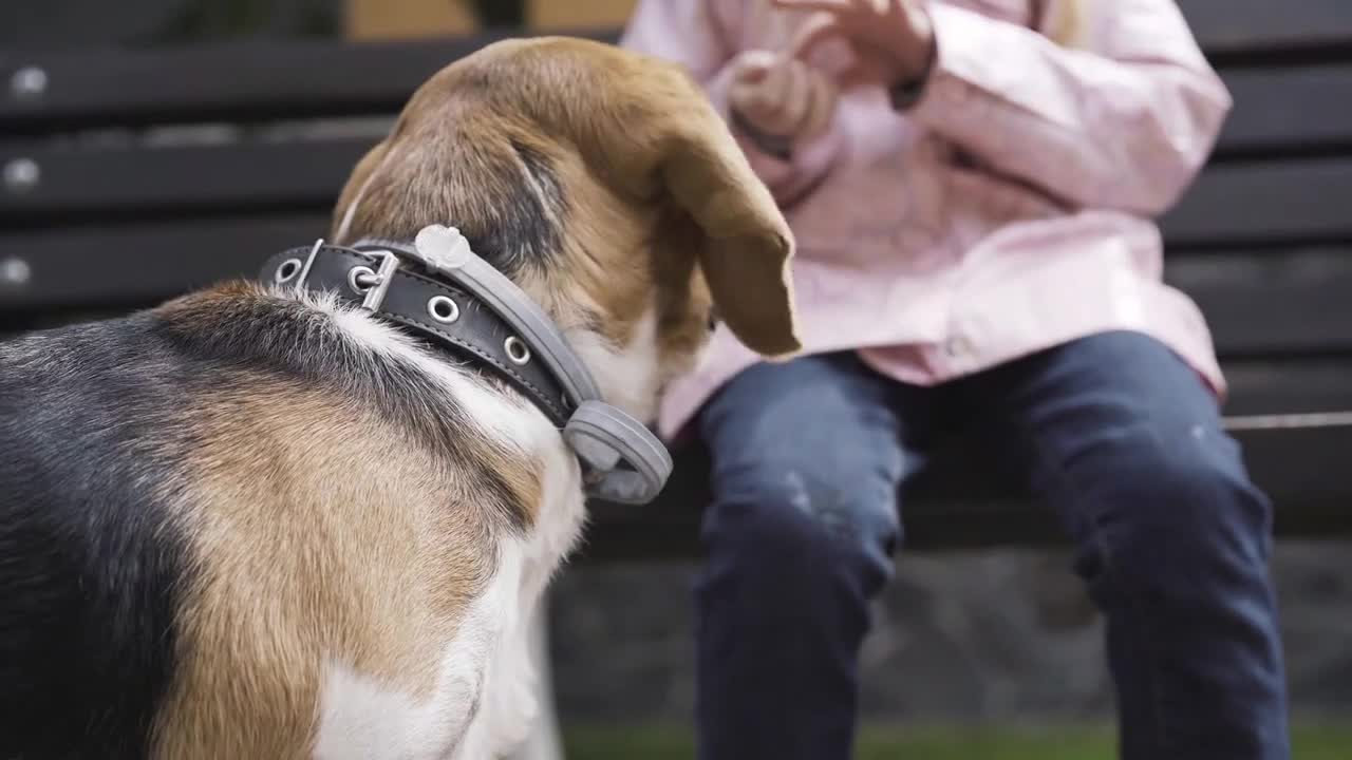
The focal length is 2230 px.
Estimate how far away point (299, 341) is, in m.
0.839
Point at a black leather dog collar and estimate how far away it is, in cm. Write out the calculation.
Position in the image: (423, 312)
Edges: (284, 250), (570, 404)
Size in the image = √((570 − 284)² + (404 − 250)²) = 325 px
Physical size ≈ 12.5 cm
Distance = focal length × physical size ÷ size in the image = 2230 × 12.5 ÷ 325 = 85.8 cm
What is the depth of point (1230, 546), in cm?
91.8
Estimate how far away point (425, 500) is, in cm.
81.3
